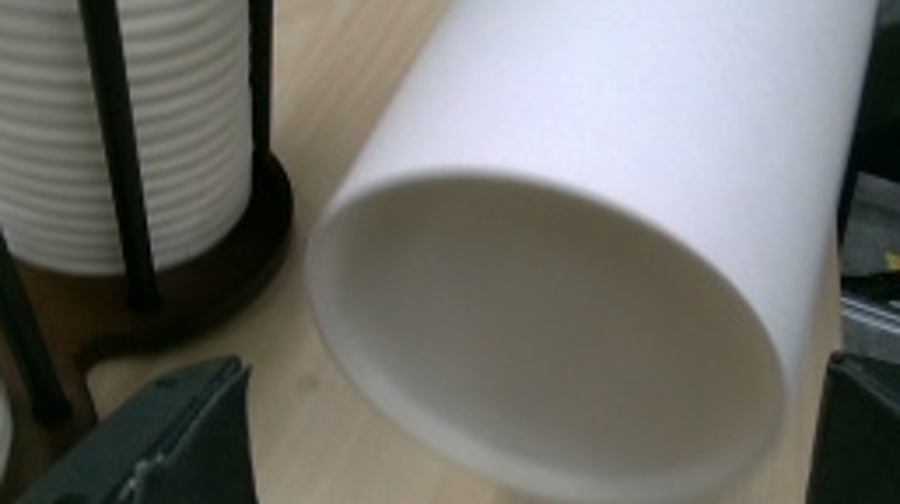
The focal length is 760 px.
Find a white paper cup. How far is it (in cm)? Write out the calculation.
Pixel: (569, 250)
Endpoints: (369, 147), (827, 236)
Size in pixels = √((827 − 369)² + (236 − 147)²) = 467 px
Actual size ≈ 5.2 cm
Depth = focal length × actual size / size in pixels = 760 × 5.2 / 467 = 8.5 cm
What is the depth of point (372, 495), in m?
0.186
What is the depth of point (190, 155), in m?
0.187
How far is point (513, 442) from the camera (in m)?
0.101
